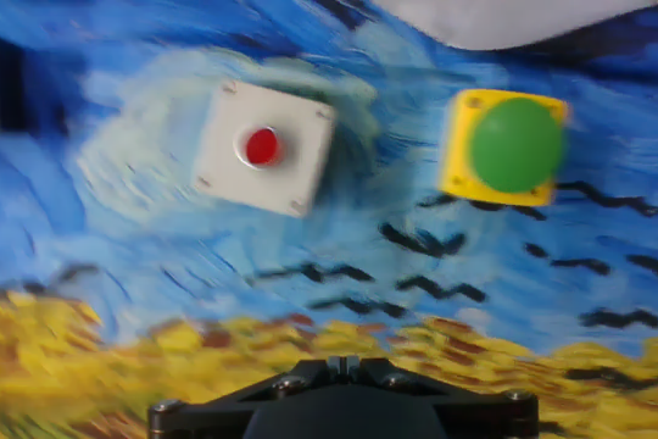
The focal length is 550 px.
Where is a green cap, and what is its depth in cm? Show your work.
Position in the image: (516, 139)
Edge pixels: (475, 173), (555, 120)
Size in pixels = √((555 - 475)² + (173 - 120)²) = 96 px
Actual size ≈ 6.0 cm
Distance = focal length · actual size / size in pixels = 550 · 6.0 / 96 = 34.4 cm
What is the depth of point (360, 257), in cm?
43.8
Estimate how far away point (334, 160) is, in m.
0.430
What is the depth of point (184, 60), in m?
0.420
